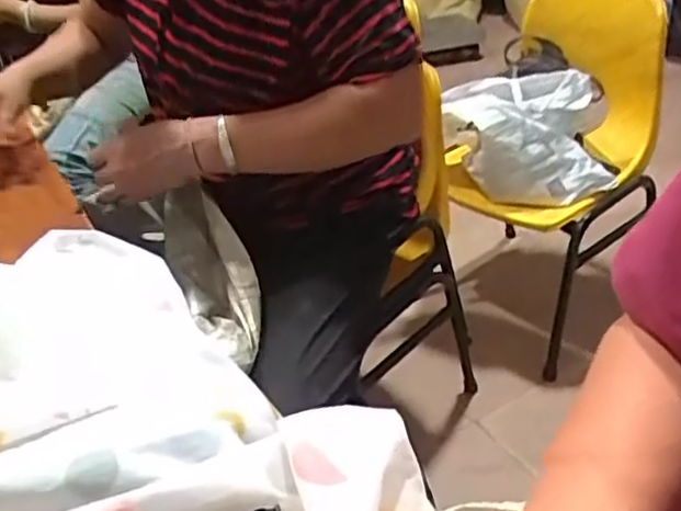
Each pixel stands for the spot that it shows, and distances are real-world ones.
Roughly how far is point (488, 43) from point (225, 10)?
78.69 inches

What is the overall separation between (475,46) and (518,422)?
66.37 inches

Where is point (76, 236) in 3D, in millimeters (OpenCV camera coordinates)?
(-233, -17, 633)

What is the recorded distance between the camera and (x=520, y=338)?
1.336 m

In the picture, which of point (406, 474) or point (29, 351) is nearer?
point (406, 474)

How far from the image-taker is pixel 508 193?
122.4cm

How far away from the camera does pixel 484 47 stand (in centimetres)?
259.5

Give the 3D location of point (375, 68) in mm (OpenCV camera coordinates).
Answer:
(36, -191, 734)

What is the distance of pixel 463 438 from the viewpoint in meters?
1.206

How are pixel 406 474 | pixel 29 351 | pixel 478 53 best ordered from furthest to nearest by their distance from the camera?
pixel 478 53 → pixel 29 351 → pixel 406 474

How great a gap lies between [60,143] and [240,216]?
25.12 inches

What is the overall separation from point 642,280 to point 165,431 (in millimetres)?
292

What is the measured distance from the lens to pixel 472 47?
253.5 cm

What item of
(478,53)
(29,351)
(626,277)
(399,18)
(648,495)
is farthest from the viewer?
(478,53)

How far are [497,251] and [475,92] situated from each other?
1.615 feet

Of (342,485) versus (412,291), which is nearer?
(342,485)

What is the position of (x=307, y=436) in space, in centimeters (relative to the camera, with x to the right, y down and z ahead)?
(-2.0, 10.8, 42.7)

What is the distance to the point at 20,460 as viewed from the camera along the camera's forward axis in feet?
1.447

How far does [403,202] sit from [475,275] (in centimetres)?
67.3

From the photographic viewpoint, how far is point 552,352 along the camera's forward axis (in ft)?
4.119

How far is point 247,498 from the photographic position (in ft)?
1.322

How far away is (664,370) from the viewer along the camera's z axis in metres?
0.322

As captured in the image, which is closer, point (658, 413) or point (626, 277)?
point (658, 413)
